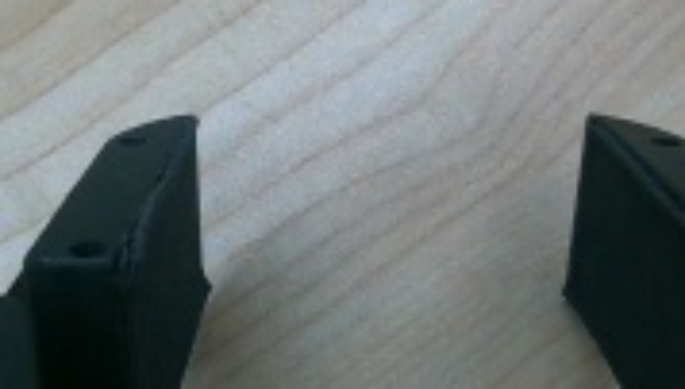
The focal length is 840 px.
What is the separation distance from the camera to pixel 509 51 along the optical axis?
4.92 inches

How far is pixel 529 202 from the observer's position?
0.378 feet

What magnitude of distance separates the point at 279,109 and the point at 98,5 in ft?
0.118

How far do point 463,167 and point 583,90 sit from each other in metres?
0.022

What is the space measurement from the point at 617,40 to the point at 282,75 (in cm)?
5.0

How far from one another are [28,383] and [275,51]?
0.245 feet

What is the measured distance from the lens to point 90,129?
0.123 m

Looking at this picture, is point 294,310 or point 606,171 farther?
point 294,310

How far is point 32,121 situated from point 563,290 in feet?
0.264

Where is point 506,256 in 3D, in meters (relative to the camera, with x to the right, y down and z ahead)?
(0.022, 0.008, 0.112)

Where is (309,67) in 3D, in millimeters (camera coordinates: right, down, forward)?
(-5, -19, 126)

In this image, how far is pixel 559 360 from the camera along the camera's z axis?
0.106 m

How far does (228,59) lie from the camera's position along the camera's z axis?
0.127 meters

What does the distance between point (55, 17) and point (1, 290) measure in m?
0.045

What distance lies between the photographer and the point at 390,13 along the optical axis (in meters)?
0.129

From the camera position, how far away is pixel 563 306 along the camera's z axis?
0.109 m

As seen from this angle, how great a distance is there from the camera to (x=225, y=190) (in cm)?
11.8

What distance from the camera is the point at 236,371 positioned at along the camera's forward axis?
0.108m

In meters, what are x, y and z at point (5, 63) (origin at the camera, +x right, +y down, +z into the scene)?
(-0.053, -0.021, 0.129)
